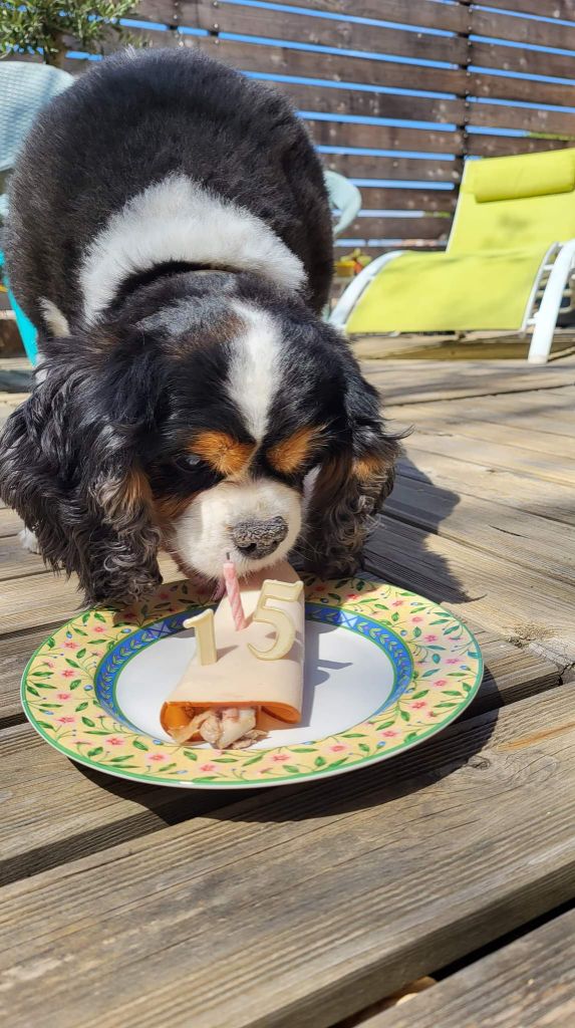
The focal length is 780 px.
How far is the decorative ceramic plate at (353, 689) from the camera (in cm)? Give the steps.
Opposite edges: (20, 692), (481, 678)
True size ≈ 20.8 cm
Size in the image = sqrt((481 - 20)^2 + (692 - 678)^2) = 461 px
Depth = focal length * true size / size in the image = 780 * 20.8 / 461 = 35.2 cm
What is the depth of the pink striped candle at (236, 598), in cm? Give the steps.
Opposite edges: (227, 556), (241, 630)
True size ≈ 3.7 cm
Size in the image = sqrt((241 - 227)^2 + (630 - 556)^2) = 75 px
Depth = focal length * true size / size in the image = 780 * 3.7 / 75 = 38.5 cm
